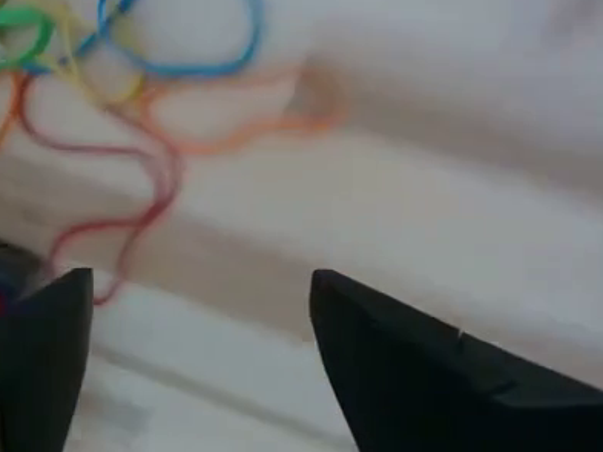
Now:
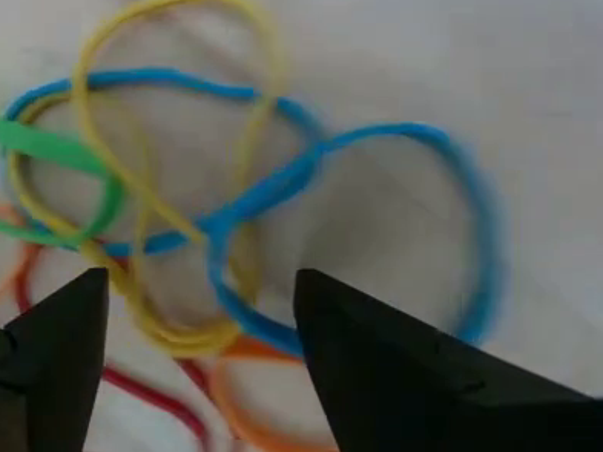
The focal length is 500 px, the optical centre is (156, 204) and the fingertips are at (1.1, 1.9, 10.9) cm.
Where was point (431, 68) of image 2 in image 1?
out of view
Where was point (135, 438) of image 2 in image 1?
[111, 189]
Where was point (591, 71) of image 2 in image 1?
out of view
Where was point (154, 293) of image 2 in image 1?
[90, 77]
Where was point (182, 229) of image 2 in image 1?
[95, 31]
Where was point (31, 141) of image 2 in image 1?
[0, 16]
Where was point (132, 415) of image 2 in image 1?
[103, 171]
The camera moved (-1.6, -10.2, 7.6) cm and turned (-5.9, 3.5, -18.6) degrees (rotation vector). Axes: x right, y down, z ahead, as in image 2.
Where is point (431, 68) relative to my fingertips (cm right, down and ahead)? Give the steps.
Same point in image 1: out of view, so can't triangulate
Estimated depth ≈ 9.7 cm
Right of the camera = (x − centre x) × depth / focal length = (431 − 156) × 9.7 / 500 = 5.3 cm
Down from the camera = (y − centre y) × depth / focal length = (68 − 204) × 9.7 / 500 = -2.6 cm
From the fingertips = (right, down, depth) − fingertips = (5.3, -2.6, 9.7) − (1.1, 1.9, 10.9) = (4.2, -4.5, -1.2) cm
Is that point where the fingertips would close? no
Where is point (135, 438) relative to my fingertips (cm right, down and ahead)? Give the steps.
Same point in image 1: (111, 189)
Lens distortion: small
With the camera's turn undone = (111, 189) rotated by (5.9, -3.5, 18.6) degrees = (96, 119)
Disparity in y = 119 − 438 = -319 px
Pixels from centre = 119 − 204 = -85 px
Depth = (focal length × move down − pixels from centre × move ahead) / disparity = (500 × (-10.2) − (-85) × 7.6) / (-319) = (-5100 − (-646)) / (-319) = -4454 / (-319) = 14.0 cm
Right of the camera = (x − centre x) × depth / focal length = (135 − 156) × 14.0 / 500 = -0.6 cm
Down from the camera = (y − centre y) × depth / focal length = (438 − 204) × 14.0 / 500 = 6.6 cm
From the fingertips = (right, down, depth) − fingertips = (-0.6, 6.6, 14.0) − (1.1, 1.9, 10.9) = (-1.7, 4.7, 3.1) cm
Is that point where the fingertips would close? no
